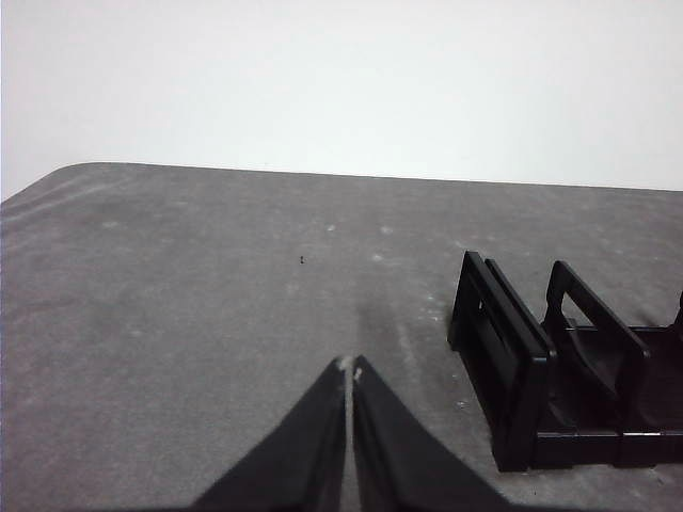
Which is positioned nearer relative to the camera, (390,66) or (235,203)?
(235,203)

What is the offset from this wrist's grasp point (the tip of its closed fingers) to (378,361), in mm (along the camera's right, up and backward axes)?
(20, -46, -226)

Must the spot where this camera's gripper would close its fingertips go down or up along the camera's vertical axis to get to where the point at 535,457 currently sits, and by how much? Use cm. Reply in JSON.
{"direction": "down", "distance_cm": 8.2}

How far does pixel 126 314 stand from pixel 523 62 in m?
0.577

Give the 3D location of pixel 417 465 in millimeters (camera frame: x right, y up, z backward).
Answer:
(11, -32, -75)

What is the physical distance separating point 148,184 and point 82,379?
38.8cm

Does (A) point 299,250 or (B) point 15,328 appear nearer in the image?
(B) point 15,328

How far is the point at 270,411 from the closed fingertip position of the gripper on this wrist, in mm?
195

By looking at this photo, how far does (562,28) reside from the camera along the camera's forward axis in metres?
0.633

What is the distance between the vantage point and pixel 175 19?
2.061ft

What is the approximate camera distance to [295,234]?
0.535 m

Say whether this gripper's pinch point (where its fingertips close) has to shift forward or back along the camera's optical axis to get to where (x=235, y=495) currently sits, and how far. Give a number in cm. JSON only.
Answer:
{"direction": "back", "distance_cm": 5.4}

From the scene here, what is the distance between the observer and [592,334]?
375 mm

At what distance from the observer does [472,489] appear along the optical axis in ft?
0.229

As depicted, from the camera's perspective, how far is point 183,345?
1.153 ft

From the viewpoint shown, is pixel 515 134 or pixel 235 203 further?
pixel 515 134

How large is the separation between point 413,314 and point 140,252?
0.272m

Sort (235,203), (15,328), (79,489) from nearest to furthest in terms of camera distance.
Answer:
(79,489), (15,328), (235,203)

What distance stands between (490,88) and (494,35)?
6.5 centimetres

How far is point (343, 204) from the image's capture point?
0.625 metres

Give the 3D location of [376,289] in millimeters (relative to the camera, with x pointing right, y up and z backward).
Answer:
(24, -30, -439)

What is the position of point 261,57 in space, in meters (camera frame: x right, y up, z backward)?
(-0.117, 0.266, -0.648)

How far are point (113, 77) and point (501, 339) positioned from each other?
2.034 feet

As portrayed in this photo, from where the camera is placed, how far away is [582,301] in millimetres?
315

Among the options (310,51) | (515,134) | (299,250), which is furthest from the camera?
(515,134)

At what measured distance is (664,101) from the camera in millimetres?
676

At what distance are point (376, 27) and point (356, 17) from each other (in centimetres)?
2.7
